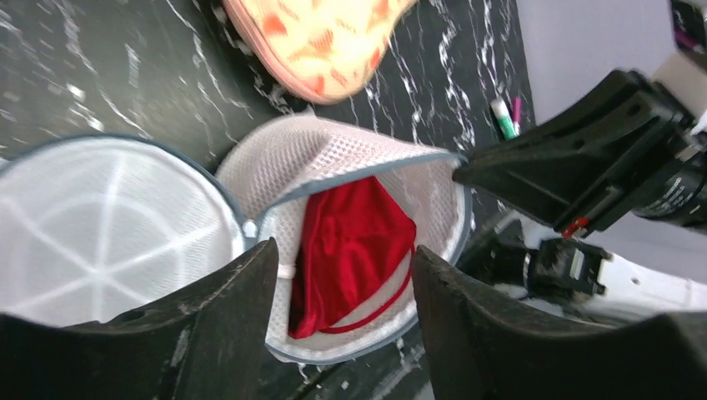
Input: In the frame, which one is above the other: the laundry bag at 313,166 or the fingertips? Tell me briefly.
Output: In the frame, the laundry bag at 313,166 is above the fingertips.
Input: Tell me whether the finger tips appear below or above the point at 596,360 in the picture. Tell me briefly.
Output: The finger tips appear above the point at 596,360 in the picture.
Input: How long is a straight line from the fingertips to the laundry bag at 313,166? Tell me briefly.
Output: The laundry bag at 313,166 lies roughly 87 mm from the fingertips.
